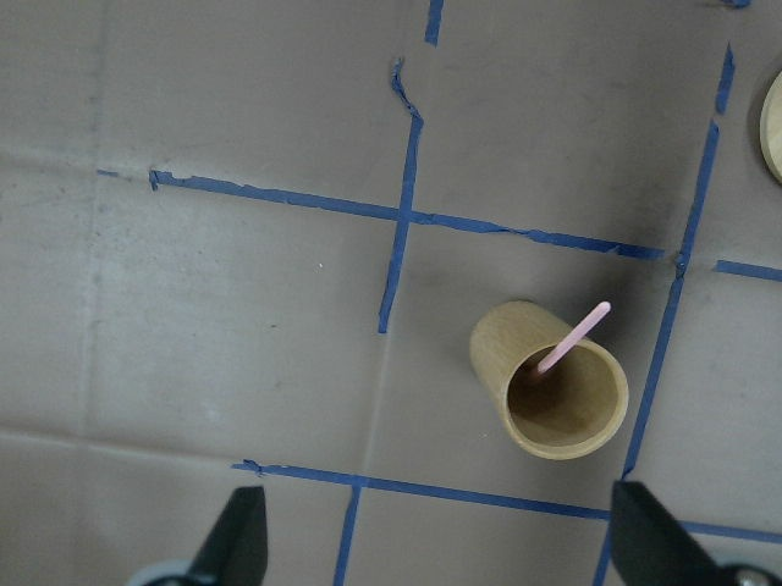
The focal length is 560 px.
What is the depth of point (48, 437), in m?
0.495
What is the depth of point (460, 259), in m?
0.471
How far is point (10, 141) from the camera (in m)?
0.449
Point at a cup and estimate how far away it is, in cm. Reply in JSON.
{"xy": [560, 415], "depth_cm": 41.7}
